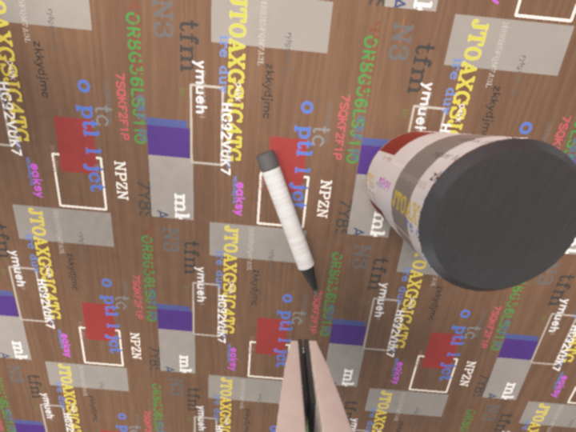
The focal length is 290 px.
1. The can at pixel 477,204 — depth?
roughly 0.128 metres
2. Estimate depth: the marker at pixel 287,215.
roughly 0.231 metres
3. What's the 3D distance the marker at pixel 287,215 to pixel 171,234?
roughly 0.105 metres
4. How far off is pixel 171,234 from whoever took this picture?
roughly 0.253 metres
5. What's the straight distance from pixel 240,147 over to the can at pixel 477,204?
roughly 0.165 metres
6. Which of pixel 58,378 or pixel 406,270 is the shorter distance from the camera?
pixel 406,270
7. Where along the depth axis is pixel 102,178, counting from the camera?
roughly 0.239 metres
